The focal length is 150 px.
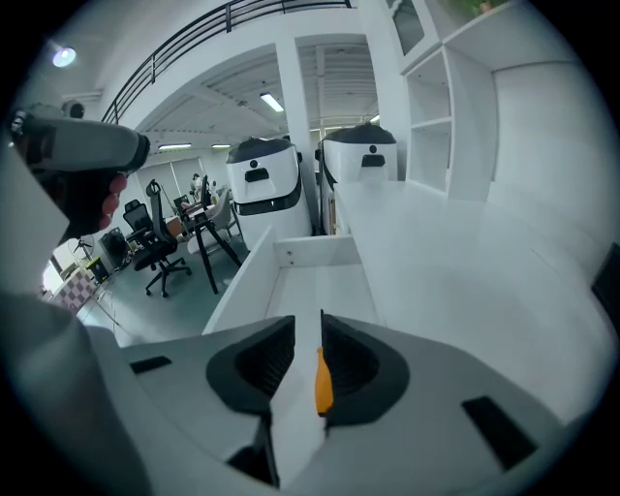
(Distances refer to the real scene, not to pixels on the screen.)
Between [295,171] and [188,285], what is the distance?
165.9 cm

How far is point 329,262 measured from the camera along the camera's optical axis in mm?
351

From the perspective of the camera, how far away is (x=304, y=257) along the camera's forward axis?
35.1 cm

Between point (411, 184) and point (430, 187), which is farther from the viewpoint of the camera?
point (411, 184)

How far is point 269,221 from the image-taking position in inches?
40.97

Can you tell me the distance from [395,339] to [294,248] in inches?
11.49

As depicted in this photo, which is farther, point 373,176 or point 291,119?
point 291,119

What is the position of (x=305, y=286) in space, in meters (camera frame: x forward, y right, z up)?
(0.318, -0.008, -0.090)

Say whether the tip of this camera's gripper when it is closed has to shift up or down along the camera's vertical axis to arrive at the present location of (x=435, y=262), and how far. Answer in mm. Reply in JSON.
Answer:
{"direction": "up", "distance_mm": 31}

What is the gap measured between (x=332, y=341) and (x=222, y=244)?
1.234m

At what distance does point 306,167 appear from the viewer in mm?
1409

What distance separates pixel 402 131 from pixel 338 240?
3.738 feet

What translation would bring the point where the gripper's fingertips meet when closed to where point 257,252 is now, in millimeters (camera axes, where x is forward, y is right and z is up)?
(152, -88, 41)

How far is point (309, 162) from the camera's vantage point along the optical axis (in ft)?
4.559

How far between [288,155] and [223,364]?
1.081 metres

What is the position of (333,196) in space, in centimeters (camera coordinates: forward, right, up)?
(73.2, 12.8, 25.9)

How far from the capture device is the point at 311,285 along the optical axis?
319 millimetres

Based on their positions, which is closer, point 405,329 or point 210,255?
point 405,329

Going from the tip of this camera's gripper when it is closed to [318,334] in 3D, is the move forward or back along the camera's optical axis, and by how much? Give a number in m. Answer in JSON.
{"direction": "forward", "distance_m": 0.117}

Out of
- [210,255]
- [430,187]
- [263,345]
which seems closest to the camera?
[263,345]

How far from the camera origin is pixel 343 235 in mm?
323

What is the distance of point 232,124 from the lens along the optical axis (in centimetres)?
323.1

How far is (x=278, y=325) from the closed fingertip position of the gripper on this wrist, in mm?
21

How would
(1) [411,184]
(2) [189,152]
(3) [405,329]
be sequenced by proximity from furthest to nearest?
(2) [189,152]
(1) [411,184]
(3) [405,329]

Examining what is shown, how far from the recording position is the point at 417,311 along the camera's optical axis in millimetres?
115

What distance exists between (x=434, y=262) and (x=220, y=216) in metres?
1.262

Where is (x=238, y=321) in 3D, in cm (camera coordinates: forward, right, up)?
(18.1, -9.9, -10.6)
